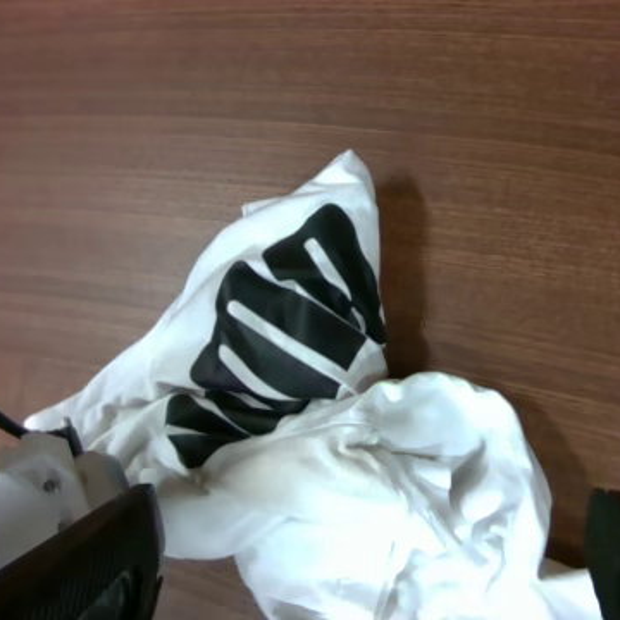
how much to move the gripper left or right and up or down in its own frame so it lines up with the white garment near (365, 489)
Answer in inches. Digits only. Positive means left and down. (+0.4, +4.8)
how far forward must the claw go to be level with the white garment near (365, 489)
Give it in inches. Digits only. 5.4
